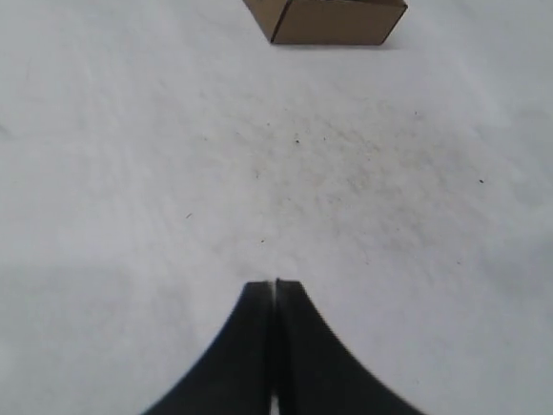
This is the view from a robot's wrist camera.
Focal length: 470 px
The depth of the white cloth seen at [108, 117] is 31.4 cm.
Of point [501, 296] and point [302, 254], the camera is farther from point [501, 296].
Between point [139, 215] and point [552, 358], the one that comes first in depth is point [139, 215].
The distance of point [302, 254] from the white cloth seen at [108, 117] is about 15.9 cm.
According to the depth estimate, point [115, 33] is 36.3 cm from the camera.
